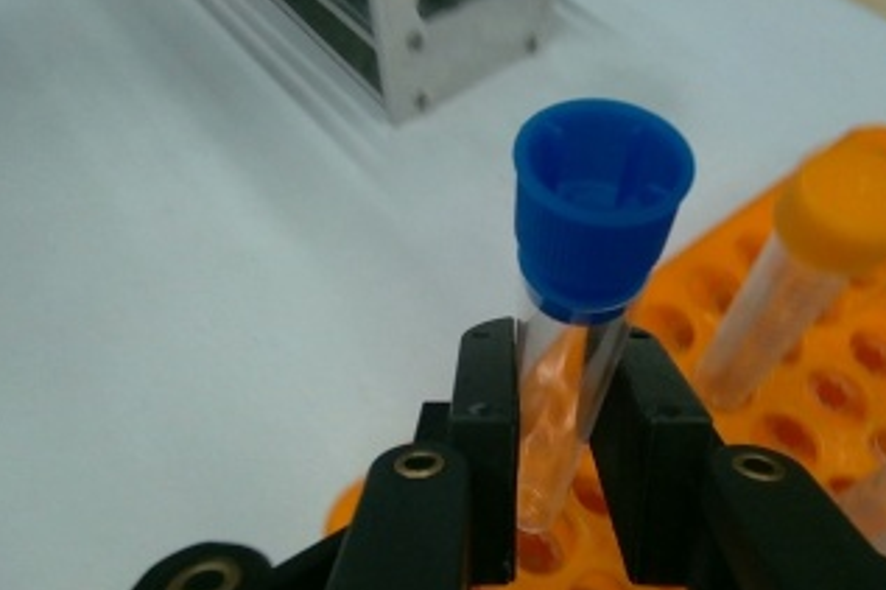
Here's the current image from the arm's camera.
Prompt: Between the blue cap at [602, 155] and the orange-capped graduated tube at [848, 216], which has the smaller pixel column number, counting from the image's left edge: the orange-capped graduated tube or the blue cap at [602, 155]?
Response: the blue cap

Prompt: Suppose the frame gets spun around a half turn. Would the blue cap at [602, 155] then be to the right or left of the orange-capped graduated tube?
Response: right

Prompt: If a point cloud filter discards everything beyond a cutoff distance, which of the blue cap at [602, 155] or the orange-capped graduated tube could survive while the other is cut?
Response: the blue cap

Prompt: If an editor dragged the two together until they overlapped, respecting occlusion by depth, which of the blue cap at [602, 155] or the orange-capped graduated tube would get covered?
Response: the orange-capped graduated tube

